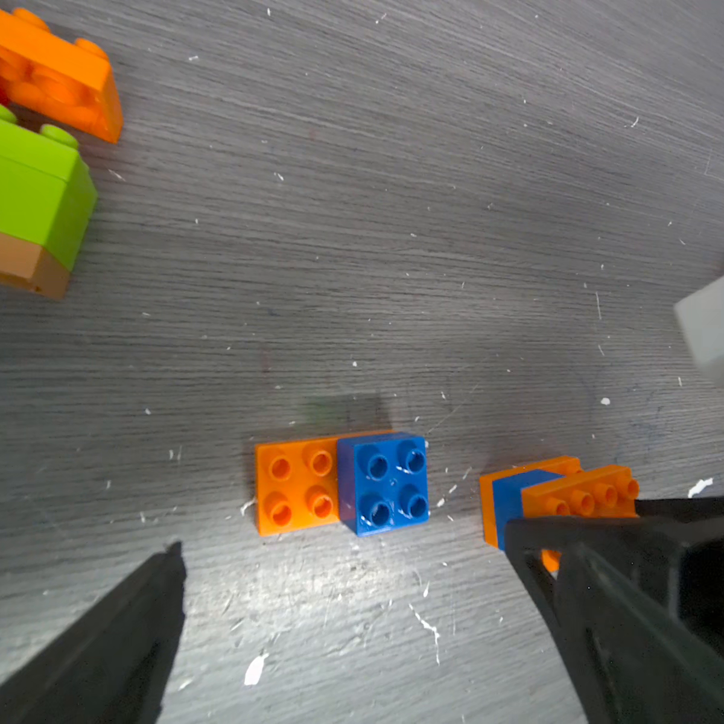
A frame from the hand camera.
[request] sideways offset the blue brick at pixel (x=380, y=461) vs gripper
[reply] right by 0.3 inches
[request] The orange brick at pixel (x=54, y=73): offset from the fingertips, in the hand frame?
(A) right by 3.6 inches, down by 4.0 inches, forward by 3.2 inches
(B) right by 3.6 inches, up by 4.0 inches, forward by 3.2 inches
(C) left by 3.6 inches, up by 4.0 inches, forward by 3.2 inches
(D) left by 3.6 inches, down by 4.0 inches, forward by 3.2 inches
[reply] C
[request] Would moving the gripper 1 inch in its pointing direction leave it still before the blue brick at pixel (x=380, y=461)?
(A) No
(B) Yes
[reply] B
